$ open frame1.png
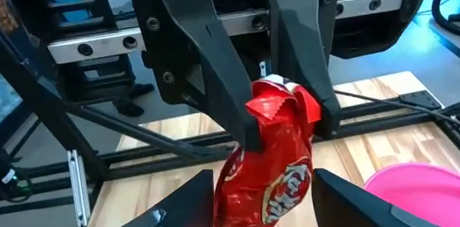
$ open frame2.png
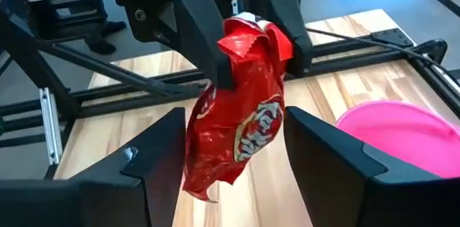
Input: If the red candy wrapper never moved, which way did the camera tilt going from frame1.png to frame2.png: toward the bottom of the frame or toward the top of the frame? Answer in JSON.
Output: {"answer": "toward the bottom of the frame"}
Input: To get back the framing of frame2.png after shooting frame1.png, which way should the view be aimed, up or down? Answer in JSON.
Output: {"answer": "down"}
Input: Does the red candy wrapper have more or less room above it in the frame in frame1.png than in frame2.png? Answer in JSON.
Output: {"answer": "more"}
